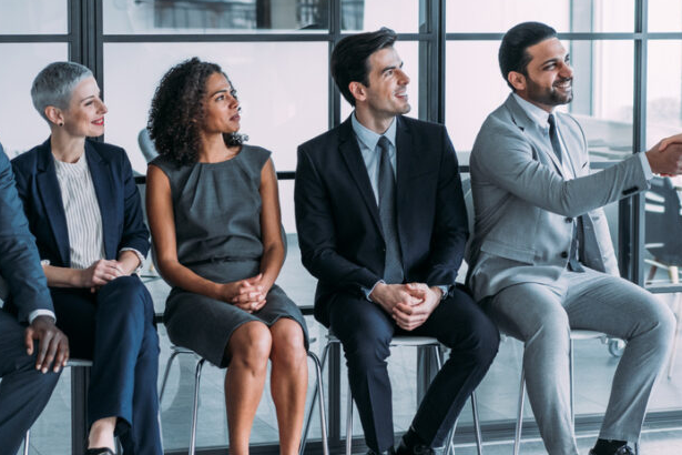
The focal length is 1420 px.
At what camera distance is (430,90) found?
4746mm

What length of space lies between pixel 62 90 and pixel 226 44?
0.60m

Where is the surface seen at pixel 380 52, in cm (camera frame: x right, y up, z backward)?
(12, 54, -438)

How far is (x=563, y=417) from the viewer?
4.14 m

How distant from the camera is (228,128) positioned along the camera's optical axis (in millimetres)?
4308

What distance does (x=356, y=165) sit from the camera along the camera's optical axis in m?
4.37

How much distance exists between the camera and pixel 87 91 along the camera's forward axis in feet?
13.8

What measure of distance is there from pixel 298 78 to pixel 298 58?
7 cm

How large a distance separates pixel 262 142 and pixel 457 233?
0.72m

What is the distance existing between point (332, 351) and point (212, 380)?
41cm

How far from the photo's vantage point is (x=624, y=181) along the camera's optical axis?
414 cm

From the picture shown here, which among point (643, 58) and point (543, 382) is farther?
point (643, 58)

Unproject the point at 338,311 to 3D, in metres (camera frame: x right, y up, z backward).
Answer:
(-0.01, -0.25, -4.22)

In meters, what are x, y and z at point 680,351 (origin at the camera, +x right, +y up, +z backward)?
(1.24, -0.45, -5.17)

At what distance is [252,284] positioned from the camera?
416 centimetres

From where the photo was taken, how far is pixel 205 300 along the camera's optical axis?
165 inches

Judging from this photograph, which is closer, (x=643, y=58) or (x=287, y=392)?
(x=287, y=392)

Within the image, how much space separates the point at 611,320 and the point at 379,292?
28.6 inches

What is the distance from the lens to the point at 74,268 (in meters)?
4.22

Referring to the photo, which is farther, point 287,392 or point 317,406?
point 317,406

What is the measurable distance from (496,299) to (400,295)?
35 centimetres
